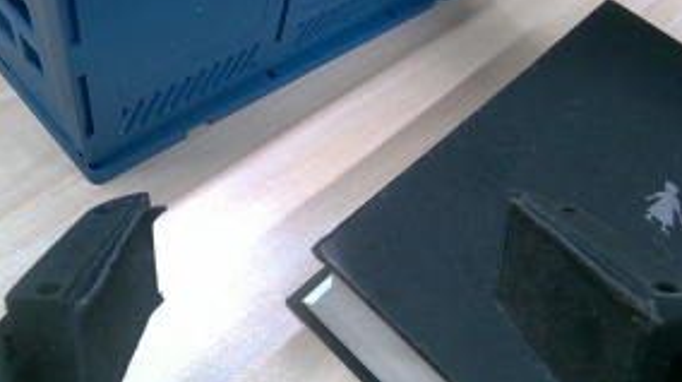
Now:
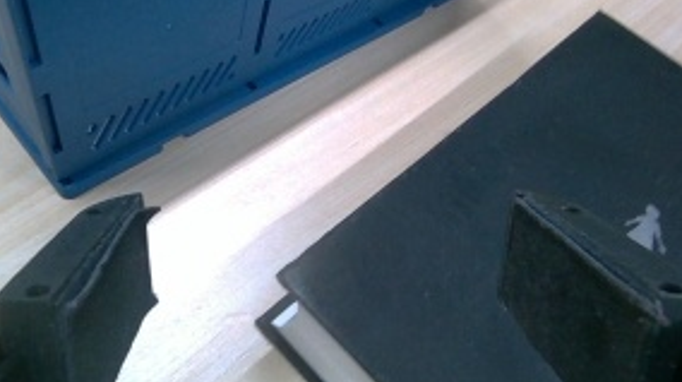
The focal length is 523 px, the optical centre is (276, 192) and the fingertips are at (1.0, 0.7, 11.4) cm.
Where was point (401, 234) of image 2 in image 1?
[431, 209]
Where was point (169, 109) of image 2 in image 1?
[194, 95]
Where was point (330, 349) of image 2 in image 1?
[365, 321]
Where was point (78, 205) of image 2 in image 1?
[104, 192]
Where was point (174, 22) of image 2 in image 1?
[203, 7]
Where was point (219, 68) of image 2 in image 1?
[242, 55]
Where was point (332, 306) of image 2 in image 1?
[368, 277]
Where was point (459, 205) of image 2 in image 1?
[485, 182]
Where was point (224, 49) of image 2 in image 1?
[248, 36]
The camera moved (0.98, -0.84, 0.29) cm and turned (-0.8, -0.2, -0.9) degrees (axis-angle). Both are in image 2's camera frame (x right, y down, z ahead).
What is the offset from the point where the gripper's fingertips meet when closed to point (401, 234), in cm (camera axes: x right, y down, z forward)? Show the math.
Same point in image 1: (431, 209)
Lens distortion: small
Without the rotation = (431, 209) rotated by (0.8, 0.2, 0.9) degrees = (433, 204)
Parallax in x = 433 - 401 = 32 px
Pixels from centre = 433 - 276 = 157 px
Depth = (focal length * move right - pixels from centre * move ahead) / parallax = (523 * 0.98 - 157 * 0.29) / 32 = (512.54 - 45.53) / 32 = 467.01 / 32 = 14.6 cm
Right of the camera = (x - centre x) * depth / focal length = (401 - 276) * 14.6 / 523 = 3.5 cm
Down from the camera = (y - centre y) * depth / focal length = (234 - 192) * 14.6 / 523 = 1.2 cm
Offset = (right, down, depth) - fingertips = (3.5, 1.2, 14.6) - (1.0, 0.7, 11.4) = (2.5, 0.5, 3.2) cm
Between the fingers? no
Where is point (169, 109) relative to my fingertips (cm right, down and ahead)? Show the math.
Same point in image 1: (194, 95)
Lens distortion: small
Without the rotation = (194, 95) rotated by (0.8, 0.2, 0.9) degrees = (197, 86)
Parallax in x = 197 - 169 = 28 px
Pixels from centre = 197 - 276 = -79 px
Depth = (focal length * move right - pixels from centre * move ahead) / parallax = (523 * 0.98 - (-79) * 0.29) / 28 = (512.54 - (-22.91)) / 28 = 535.45 / 28 = 19.1 cm
Right of the camera = (x - centre x) * depth / focal length = (169 - 276) * 19.1 / 523 = -3.9 cm
Down from the camera = (y - centre y) * depth / focal length = (109 - 192) * 19.1 / 523 = -3.0 cm
Offset = (right, down, depth) - fingertips = (-3.9, -3.0, 19.1) - (1.0, 0.7, 11.4) = (-4.9, -3.7, 7.7) cm
Between the fingers? no
